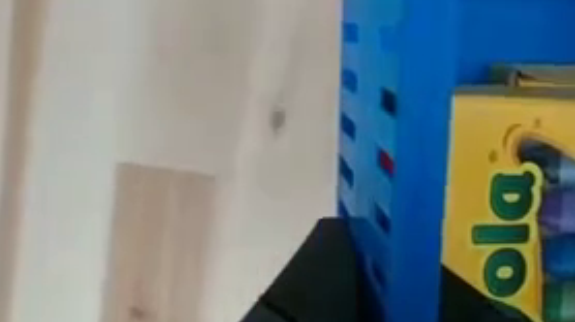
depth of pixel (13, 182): 0.25 m
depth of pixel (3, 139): 0.25 m
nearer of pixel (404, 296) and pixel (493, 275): pixel (404, 296)
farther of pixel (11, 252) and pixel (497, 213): pixel (11, 252)
